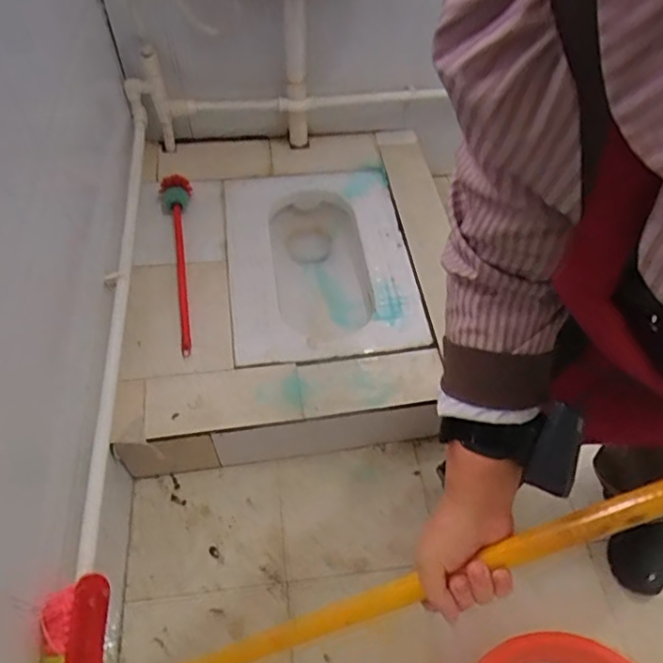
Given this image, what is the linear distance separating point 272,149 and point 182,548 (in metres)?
1.056

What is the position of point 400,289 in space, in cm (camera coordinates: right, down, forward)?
(16.0, -9.7, 129.3)

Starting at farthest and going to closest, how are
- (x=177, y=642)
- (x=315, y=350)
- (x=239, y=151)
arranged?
(x=239, y=151), (x=315, y=350), (x=177, y=642)

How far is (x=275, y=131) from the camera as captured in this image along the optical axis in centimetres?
156.5

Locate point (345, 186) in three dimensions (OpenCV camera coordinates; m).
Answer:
(0.038, -0.404, 1.551)

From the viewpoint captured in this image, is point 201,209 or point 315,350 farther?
point 201,209

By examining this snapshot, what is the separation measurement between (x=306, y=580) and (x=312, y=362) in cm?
42.5

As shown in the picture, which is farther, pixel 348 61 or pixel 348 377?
pixel 348 61

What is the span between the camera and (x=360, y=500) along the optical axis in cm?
114.9

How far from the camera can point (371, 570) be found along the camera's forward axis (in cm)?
107.8

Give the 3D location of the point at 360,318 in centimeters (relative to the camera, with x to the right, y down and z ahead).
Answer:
(7.2, -3.2, 140.7)

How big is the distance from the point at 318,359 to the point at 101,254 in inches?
21.39

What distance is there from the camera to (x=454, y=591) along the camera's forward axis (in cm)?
44.2

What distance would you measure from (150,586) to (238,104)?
116.0 centimetres

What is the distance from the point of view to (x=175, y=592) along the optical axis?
3.447ft

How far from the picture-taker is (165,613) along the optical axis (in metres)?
1.028

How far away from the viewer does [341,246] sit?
1503 millimetres

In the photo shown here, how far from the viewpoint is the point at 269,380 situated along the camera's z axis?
1.142 metres

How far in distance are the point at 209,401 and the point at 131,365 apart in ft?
0.579

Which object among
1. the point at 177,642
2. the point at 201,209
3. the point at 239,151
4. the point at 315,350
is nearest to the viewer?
the point at 177,642

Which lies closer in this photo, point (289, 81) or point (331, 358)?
point (331, 358)

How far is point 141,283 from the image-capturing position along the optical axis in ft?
3.947

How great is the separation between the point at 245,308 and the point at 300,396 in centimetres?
30.3
